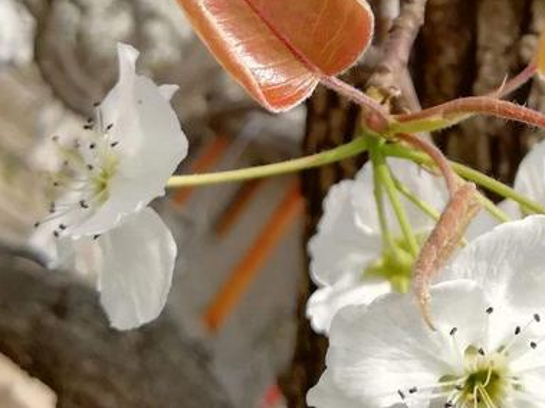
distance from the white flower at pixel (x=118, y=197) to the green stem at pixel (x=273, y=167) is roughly 0.016 meters
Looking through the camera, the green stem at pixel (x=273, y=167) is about 0.163 meters away.
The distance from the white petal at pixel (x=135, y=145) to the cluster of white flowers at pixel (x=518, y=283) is 0.043 meters.
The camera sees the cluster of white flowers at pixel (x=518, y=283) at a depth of 0.147 meters.
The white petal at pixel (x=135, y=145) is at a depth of 0.162 meters.
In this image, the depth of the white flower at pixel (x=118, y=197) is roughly 0.161 meters.
